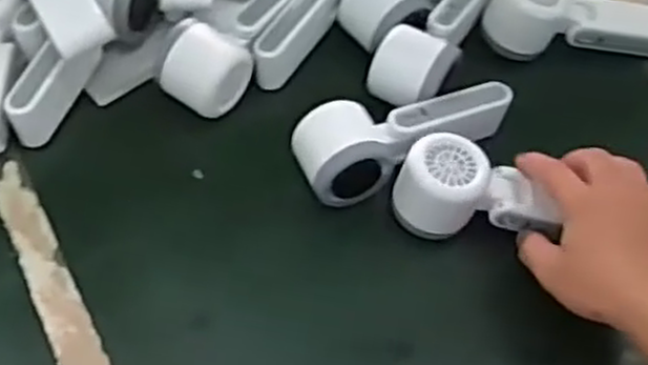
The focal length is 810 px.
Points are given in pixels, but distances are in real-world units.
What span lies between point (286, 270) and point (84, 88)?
0.215m

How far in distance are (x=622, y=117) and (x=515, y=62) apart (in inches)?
4.22

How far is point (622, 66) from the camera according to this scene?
0.699 m

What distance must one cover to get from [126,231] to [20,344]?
10.5 cm

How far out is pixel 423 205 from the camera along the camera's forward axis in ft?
1.807

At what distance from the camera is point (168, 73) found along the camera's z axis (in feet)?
1.942

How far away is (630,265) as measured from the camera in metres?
0.487

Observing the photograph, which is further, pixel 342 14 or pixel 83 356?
pixel 342 14

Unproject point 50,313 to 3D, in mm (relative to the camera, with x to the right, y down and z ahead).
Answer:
(-175, 84, 511)

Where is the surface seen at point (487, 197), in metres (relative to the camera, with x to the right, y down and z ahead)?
(0.113, 0.011, 0.568)

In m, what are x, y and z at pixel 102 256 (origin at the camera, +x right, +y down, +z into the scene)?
(-0.149, 0.050, 0.541)

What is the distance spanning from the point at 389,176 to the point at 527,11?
0.181 meters

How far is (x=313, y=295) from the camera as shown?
540mm

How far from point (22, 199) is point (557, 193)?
362 millimetres

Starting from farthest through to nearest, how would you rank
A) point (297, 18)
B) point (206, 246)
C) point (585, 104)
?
point (585, 104) > point (297, 18) > point (206, 246)

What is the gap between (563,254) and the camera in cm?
50.9

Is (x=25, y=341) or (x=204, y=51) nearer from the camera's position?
(x=25, y=341)

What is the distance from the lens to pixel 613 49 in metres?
0.688

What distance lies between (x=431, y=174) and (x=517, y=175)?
0.073 meters

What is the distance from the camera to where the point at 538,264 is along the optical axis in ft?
1.724

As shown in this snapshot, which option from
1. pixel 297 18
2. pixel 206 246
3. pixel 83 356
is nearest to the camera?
pixel 83 356

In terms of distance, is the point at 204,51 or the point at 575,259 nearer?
the point at 575,259

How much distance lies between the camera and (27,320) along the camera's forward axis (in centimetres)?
50.6
